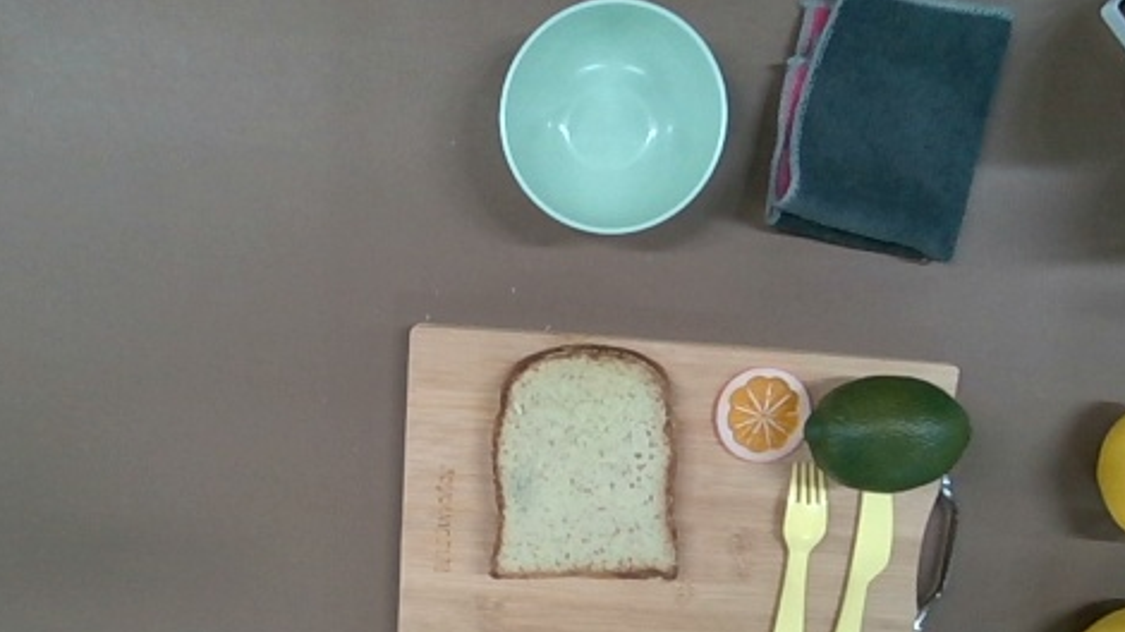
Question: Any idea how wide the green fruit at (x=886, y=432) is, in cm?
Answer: 8.6cm

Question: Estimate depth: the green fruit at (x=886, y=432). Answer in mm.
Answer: 498mm

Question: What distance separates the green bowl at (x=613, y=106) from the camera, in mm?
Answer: 521mm

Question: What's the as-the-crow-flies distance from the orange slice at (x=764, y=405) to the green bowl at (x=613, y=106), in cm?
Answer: 19.4cm

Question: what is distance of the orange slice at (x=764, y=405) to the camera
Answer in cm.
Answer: 55.2cm

